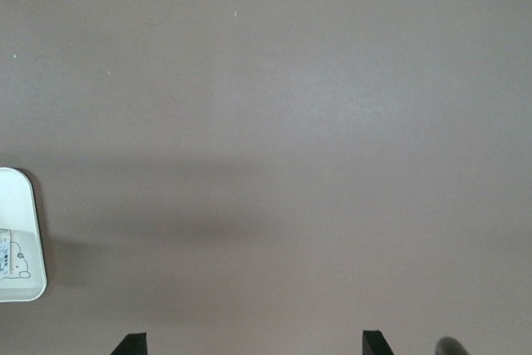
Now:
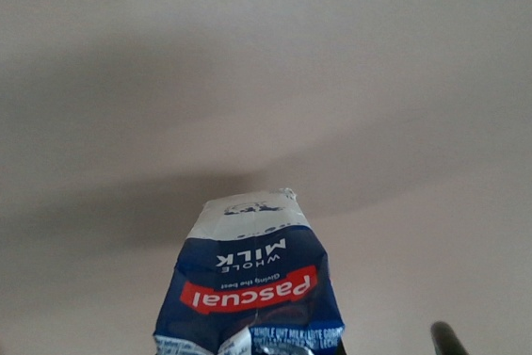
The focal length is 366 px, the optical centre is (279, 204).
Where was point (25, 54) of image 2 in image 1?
[157, 107]
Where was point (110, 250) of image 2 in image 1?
[153, 231]
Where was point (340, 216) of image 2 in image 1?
[306, 253]
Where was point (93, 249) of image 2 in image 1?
[144, 227]
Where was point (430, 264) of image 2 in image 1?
[367, 314]
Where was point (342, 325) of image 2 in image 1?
moved
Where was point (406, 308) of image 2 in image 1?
[344, 349]
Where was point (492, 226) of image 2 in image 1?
[418, 297]
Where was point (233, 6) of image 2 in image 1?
[270, 110]
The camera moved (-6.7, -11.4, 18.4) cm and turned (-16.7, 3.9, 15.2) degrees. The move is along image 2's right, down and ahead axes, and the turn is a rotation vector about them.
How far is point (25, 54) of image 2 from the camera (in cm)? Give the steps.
Match in image 1: (157, 107)
Lens distortion: small
Corrected for the turn = (157, 107) rotated by (16.7, -3.9, -15.2) degrees = (72, 23)
Shift in x = 72 − 25 = 47 px
Pixels from centre = 72 − 279 = -207 px
Depth = (focal length × move right − pixels from centre × move ahead) ÷ shift = (366 × (-6.7) − (-207) × 18.4) ÷ 47 = (-2452.2 − (-3808.8)) ÷ 47 = 1356.6 ÷ 47 = 28.9 cm
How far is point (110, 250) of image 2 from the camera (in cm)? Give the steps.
Match in image 1: (153, 231)
Lens distortion: small
Corrected for the turn = (153, 231) rotated by (16.7, -3.9, -15.2) degrees = (121, 161)
Shift in y = 161 − 250 = -89 px
Pixels from centre = 161 − 204 = -43 px
Depth = (focal length × move down − pixels from centre × move ahead) ÷ shift = (366 × (-11.4) − (-43) × 18.4) ÷ (-89) = (-4172.4 − (-791.2)) ÷ (-89) = -3381.2 ÷ (-89) = 38.0 cm
